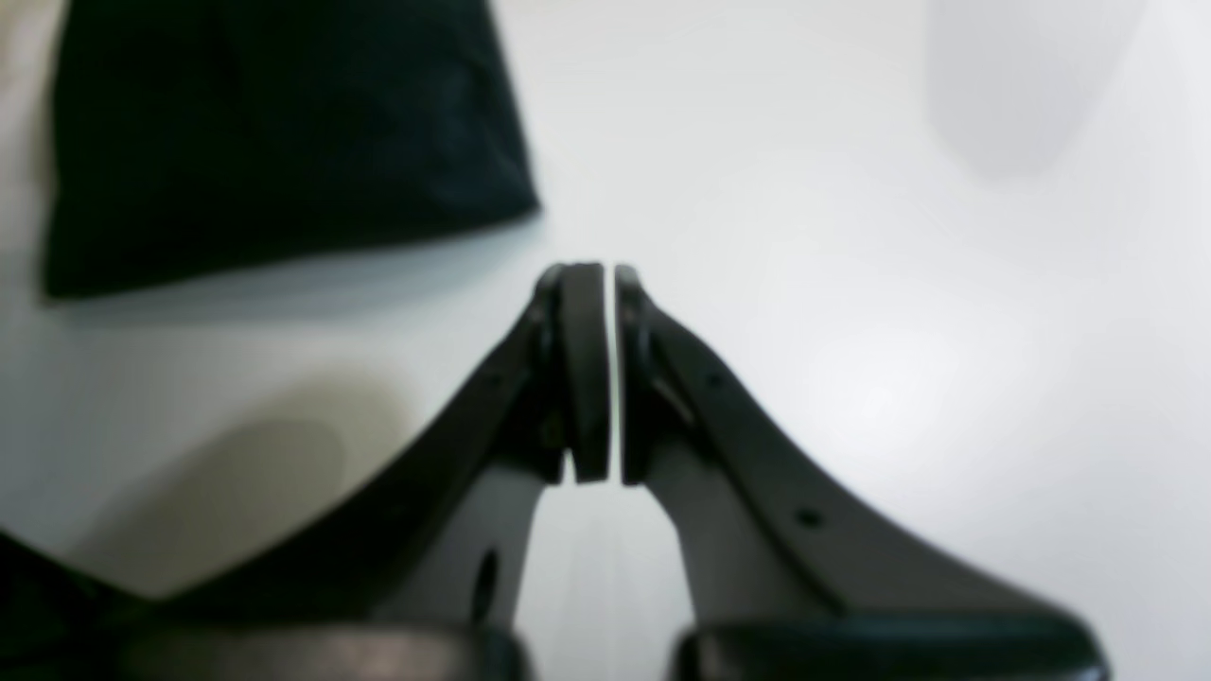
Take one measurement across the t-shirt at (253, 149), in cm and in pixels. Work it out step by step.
True size ≈ 16.9 cm
Endpoints: (54, 149), (524, 149)
Size in pixels = 524 − 54 = 470 px
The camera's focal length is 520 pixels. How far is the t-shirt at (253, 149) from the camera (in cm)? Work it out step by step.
Depth = focal length × true size ÷ size in pixels = 520 × 16.9 ÷ 470 = 18.7 cm
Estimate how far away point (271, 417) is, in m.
0.169
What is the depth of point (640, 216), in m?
0.202
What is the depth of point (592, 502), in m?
0.173
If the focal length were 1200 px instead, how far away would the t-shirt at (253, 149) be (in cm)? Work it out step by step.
Depth = focal length × true size ÷ size in pixels = 1200 × 16.9 ÷ 470 = 43.1 cm
